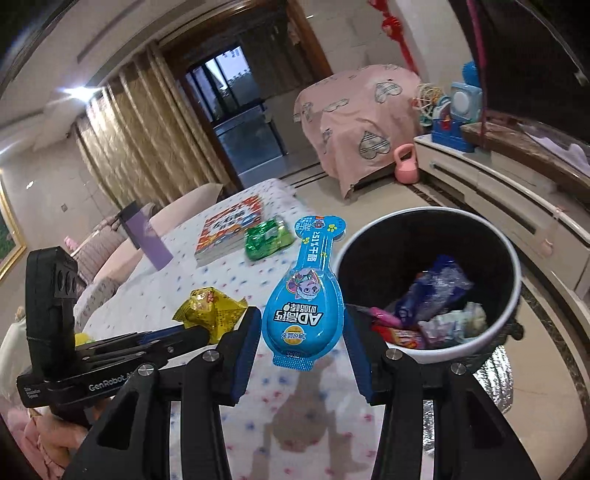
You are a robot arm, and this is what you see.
Say the depth of point column 356, row 88.
A. 1.30 metres
B. 2.35 metres
A
Say the depth of point column 342, row 208.
A. 0.69 metres
B. 1.40 metres
B
Say the depth of point column 301, row 295.
A. 0.12 metres
B. 0.24 metres
A
Say the depth of point column 156, row 414. Report lengths in m.
0.05 metres
Say the depth of point column 472, row 295.
A. 0.40 metres
B. 0.12 metres
C. 0.22 metres
C
Say the depth of point column 304, row 61.
A. 3.67 metres
B. 5.39 metres
C. 2.50 metres
D. 1.70 metres
C
Kindly provide the distance between point column 342, row 208 and point column 156, row 414.
A. 0.16 metres
B. 0.69 metres
C. 0.33 metres
D. 1.43 metres
D
